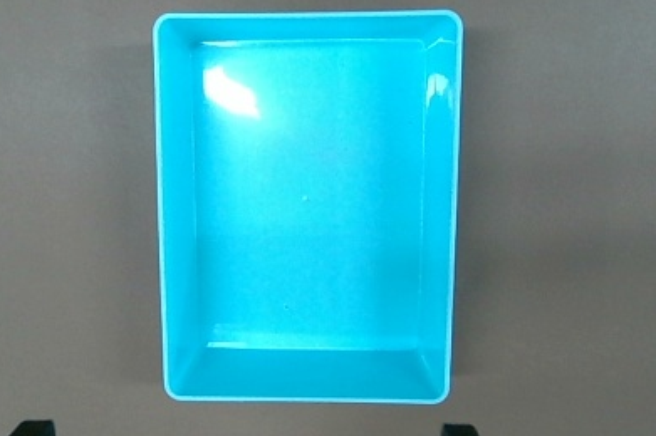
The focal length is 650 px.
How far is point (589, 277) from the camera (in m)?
0.630
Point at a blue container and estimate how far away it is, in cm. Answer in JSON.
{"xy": [307, 128], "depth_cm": 61.6}
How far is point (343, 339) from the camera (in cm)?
64.7
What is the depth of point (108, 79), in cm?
61.5
